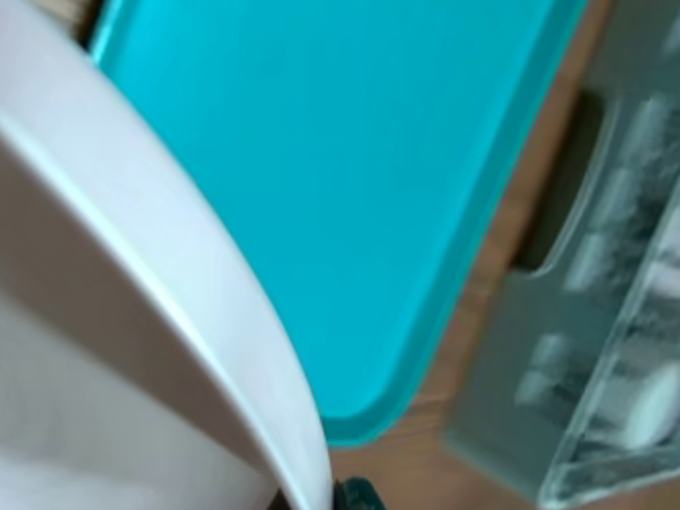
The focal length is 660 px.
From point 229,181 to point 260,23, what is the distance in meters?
0.078

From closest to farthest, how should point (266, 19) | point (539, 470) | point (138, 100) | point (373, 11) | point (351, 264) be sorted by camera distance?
point (138, 100), point (266, 19), point (373, 11), point (351, 264), point (539, 470)

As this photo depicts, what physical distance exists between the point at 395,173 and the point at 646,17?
0.248m

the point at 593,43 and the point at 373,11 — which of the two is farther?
the point at 593,43

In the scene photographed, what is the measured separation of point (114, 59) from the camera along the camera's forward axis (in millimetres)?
275

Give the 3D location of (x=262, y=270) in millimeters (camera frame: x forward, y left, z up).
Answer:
(369, 44, -9)

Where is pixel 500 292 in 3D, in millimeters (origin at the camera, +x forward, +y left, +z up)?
(543, -132, -31)

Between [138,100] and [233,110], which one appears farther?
[233,110]

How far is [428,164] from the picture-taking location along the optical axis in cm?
43.2

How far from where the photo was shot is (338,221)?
39.6cm

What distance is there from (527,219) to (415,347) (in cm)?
14.5

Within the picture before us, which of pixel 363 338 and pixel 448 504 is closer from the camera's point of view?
pixel 363 338

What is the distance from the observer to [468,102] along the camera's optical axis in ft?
1.432

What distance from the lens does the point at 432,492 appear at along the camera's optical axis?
58.5 cm

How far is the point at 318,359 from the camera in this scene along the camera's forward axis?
0.425 m

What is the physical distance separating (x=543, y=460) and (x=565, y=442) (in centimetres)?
2.3

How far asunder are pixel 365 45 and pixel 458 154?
0.118 m

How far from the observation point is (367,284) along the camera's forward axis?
0.431 m

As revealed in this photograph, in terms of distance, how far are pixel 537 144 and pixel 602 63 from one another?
0.271ft

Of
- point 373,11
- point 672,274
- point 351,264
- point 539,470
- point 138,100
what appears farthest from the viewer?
point 672,274

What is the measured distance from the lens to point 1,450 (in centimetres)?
13.0

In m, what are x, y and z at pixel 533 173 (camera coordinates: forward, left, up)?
(0.518, -0.151, 0.064)

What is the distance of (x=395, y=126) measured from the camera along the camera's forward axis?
1.314 feet
